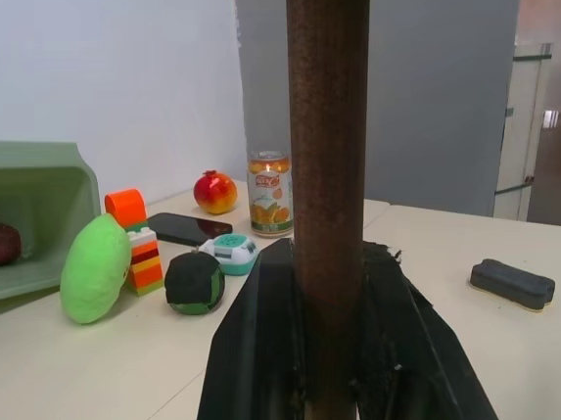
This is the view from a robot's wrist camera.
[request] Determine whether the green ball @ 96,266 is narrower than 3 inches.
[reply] yes
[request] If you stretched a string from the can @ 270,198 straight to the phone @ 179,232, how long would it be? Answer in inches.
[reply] about 5.6 inches
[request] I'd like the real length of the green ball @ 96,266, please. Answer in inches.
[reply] about 4.0 inches
